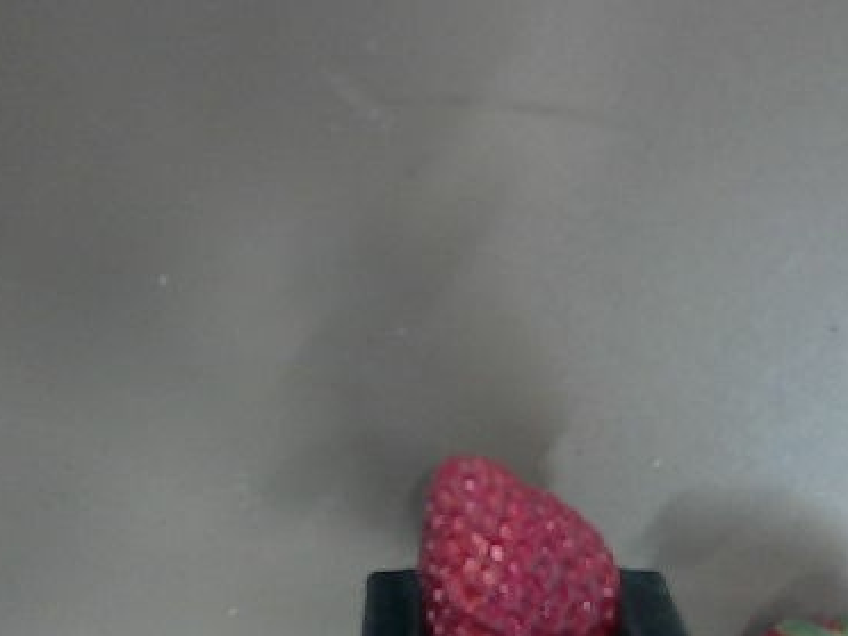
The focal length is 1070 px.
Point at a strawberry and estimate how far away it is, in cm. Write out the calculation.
Location: (520, 577)
Opposite edges: (420, 582), (617, 608)
Span in the image = sqrt((617 - 420)**2 + (608 - 582)**2) = 199 px
True span ~ 2.7 cm
Depth = focal length * true span / span in the image = 1070 * 2.7 / 199 = 14.5 cm
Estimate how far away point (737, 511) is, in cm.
16.7
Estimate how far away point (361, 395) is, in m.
0.150
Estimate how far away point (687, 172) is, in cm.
13.3
